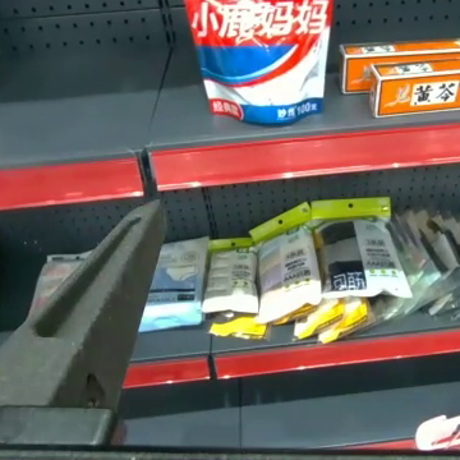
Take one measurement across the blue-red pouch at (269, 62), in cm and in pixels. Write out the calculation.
True size ≈ 12.7 cm
Edges: (199, 62), (326, 62)
Apparent size = 326 − 199 = 127 px
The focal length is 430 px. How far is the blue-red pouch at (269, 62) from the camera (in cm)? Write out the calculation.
Depth = focal length × true size ÷ apparent size = 430 × 12.7 ÷ 127 = 43.0 cm
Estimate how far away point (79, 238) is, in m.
0.862
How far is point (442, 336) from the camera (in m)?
0.725
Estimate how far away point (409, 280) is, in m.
0.744
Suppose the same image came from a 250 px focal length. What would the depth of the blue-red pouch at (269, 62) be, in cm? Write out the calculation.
Depth = focal length × true size ÷ apparent size = 250 × 12.7 ÷ 127 = 25.0 cm
